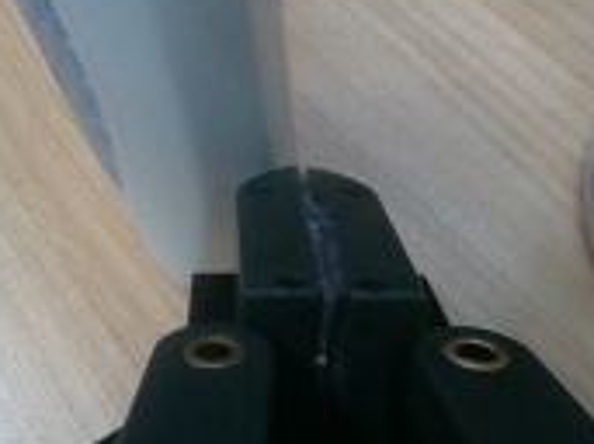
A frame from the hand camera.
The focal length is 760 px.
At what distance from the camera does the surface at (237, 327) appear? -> approx. 7.9cm
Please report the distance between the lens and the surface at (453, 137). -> approx. 16.3cm
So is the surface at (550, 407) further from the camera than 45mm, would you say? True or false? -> true
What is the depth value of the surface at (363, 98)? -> approx. 16.9cm
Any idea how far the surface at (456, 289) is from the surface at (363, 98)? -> approx. 4.9cm
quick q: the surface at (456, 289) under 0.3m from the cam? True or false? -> true
